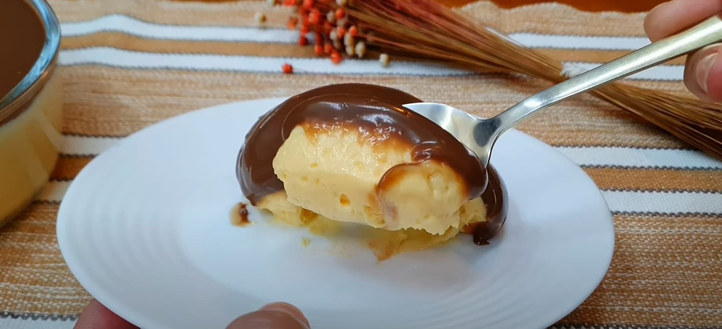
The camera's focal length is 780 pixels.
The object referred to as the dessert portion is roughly 9.0 cm long.
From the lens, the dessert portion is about 25.9 cm away.
